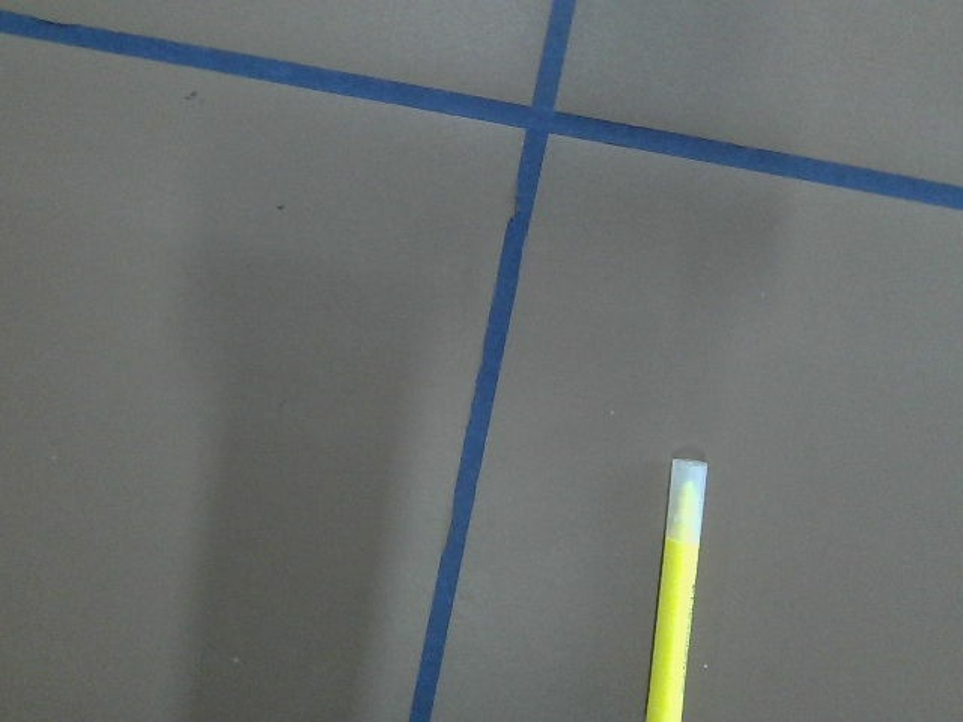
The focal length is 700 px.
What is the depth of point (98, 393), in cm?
33.0
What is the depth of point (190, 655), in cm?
33.7
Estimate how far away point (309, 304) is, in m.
0.324
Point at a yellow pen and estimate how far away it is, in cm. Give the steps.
Pixel: (686, 485)
Edge pixels: (659, 589), (695, 593)
Apparent size = sqrt((695 - 659)^2 + (593 - 589)^2) = 36 px
Physical size: about 1.7 cm
Distance = focal length * physical size / apparent size = 700 * 1.7 / 36 = 33.1 cm
